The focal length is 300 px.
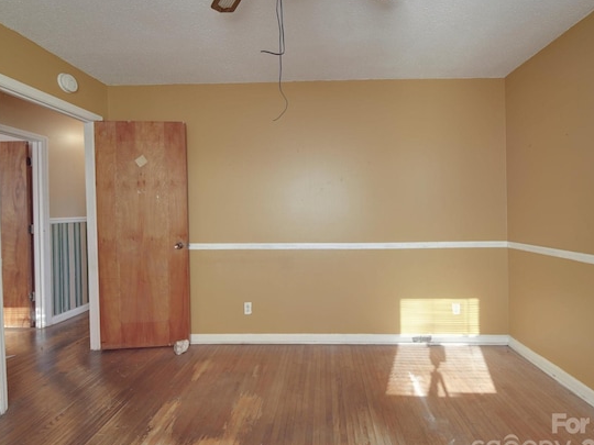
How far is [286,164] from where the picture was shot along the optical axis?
2.92 m

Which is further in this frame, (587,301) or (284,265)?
(284,265)

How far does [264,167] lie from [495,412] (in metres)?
2.58

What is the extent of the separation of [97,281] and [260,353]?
167 centimetres

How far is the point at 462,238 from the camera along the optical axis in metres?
2.78

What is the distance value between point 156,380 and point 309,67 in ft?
9.32

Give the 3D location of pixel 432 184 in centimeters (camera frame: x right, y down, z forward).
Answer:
(132, -37, 279)

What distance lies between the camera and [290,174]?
292cm

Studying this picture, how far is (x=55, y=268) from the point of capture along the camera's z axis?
12.4 ft

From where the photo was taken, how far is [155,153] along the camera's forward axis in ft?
9.43

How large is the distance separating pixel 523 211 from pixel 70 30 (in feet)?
12.4

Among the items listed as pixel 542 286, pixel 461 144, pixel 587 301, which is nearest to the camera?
pixel 587 301

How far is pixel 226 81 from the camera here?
2910mm

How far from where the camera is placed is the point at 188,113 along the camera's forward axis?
2.99 m

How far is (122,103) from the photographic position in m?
3.04

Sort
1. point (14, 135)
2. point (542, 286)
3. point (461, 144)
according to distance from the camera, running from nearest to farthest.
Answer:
point (542, 286), point (461, 144), point (14, 135)

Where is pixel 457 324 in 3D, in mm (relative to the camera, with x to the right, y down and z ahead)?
(1536, 972, 2796)

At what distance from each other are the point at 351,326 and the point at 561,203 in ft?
6.55

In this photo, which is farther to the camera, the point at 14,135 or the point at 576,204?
the point at 14,135

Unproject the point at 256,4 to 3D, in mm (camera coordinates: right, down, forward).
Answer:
(-238, -1323, 1791)

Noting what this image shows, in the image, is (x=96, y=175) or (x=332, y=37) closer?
(x=332, y=37)

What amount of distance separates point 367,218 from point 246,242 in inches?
47.6

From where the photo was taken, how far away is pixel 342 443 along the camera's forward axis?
1.67 metres
